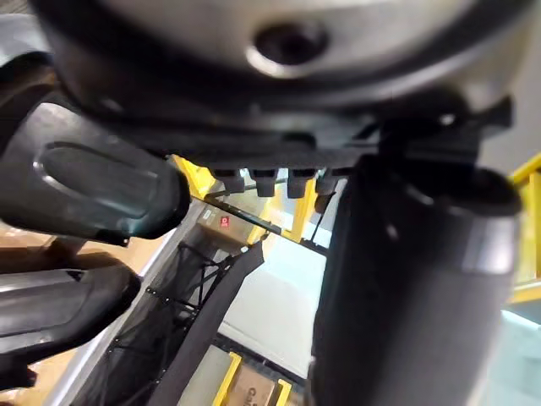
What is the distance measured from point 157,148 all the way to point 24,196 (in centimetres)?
26.0

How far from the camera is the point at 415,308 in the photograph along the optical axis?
4.4cm

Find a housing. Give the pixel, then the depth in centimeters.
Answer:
(94,190), 28.6 centimeters

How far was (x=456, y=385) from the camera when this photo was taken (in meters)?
0.046

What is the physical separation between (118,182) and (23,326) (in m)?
0.184

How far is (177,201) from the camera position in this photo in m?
0.440

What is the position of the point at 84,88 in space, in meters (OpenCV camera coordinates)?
(-0.036, -0.024, 0.046)

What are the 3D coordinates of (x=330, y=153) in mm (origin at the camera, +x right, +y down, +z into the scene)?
(12, -15, 60)

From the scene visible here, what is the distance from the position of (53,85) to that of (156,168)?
14.7 cm

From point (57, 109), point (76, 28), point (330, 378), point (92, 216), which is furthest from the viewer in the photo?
point (92, 216)

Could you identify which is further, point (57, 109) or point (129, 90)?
point (57, 109)

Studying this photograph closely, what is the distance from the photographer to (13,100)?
0.205m

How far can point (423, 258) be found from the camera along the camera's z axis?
4.2 centimetres

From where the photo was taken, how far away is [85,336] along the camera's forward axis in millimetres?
368

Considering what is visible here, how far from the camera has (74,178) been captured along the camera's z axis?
26.0cm

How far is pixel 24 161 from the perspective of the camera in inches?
8.39

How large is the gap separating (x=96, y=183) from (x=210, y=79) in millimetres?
312
